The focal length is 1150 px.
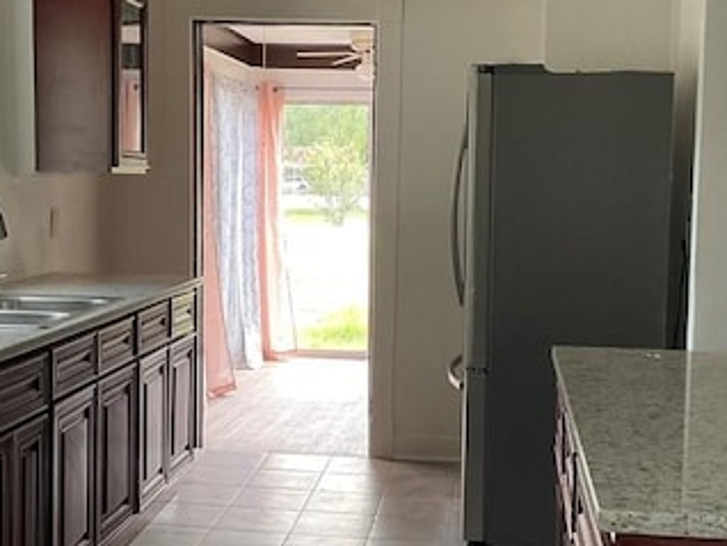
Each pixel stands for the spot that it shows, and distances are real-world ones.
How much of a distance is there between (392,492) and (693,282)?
1622 millimetres

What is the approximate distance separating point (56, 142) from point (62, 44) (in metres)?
0.37

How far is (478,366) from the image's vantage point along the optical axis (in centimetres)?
417

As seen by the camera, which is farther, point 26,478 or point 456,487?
point 456,487

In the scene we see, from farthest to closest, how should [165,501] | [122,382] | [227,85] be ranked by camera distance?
[227,85] → [165,501] → [122,382]

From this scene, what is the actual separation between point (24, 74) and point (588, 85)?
2.09 meters

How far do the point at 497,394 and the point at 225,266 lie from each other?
3569 mm

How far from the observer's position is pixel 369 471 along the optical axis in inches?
205

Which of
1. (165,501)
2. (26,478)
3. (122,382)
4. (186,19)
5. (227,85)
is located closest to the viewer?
(26,478)

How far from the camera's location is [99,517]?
3613mm

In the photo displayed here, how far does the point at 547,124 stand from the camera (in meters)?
4.02

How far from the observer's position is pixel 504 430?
4.16 m

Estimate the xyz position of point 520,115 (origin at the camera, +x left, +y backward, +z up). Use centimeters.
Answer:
(-55, -402, 55)

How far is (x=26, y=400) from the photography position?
299cm

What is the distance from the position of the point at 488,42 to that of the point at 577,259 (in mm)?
1609

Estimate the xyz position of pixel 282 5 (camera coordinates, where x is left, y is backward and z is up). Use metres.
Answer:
(0.38, -5.37, 1.25)

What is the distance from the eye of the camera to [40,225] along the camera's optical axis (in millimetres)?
4714

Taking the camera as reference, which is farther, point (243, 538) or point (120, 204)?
point (120, 204)

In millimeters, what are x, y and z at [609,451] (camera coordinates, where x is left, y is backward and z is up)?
(-417, -1954, -303)

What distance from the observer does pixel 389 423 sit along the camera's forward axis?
18.0ft

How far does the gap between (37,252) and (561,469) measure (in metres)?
2.70

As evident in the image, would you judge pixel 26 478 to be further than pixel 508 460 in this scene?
No

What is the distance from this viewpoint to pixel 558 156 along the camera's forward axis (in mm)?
4032
